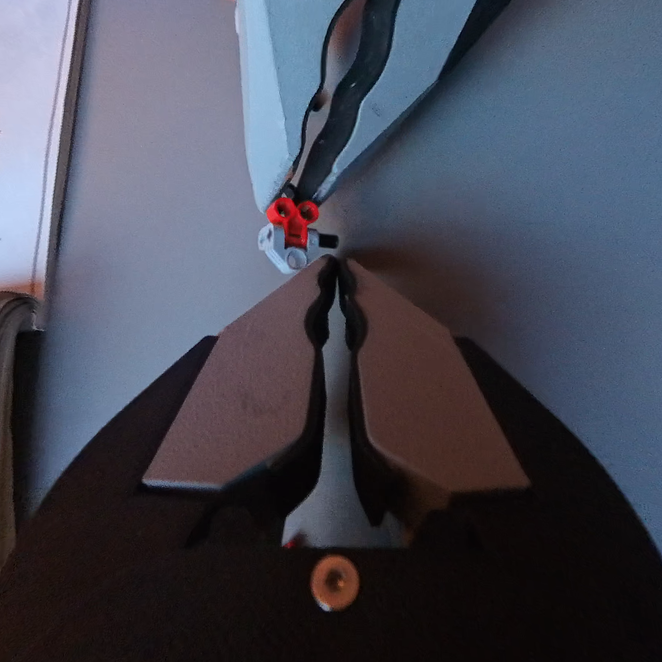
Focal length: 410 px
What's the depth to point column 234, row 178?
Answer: 17.3 centimetres
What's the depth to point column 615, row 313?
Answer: 12.7 centimetres
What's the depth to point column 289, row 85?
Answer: 10.6 centimetres
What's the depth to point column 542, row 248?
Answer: 13.5 centimetres
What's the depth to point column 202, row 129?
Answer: 18.2 centimetres
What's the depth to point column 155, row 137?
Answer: 18.9 centimetres
